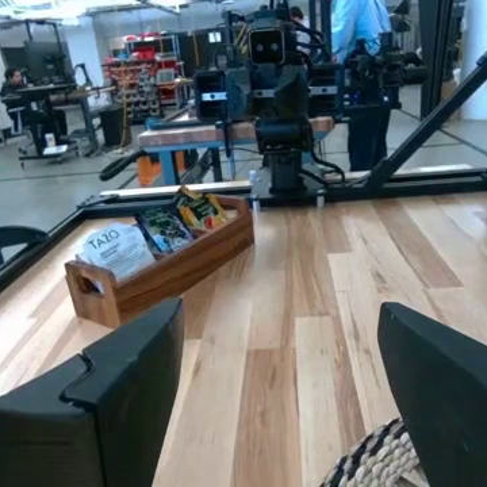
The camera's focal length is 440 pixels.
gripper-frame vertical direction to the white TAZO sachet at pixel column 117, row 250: down
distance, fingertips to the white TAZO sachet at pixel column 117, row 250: 14.9 in
